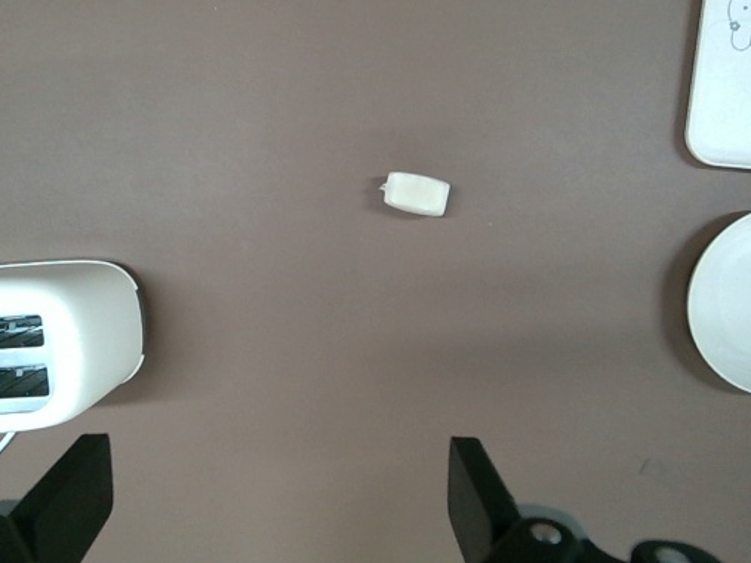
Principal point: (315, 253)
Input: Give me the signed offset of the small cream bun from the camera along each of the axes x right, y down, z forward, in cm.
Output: (10.0, -6.0, 56.9)
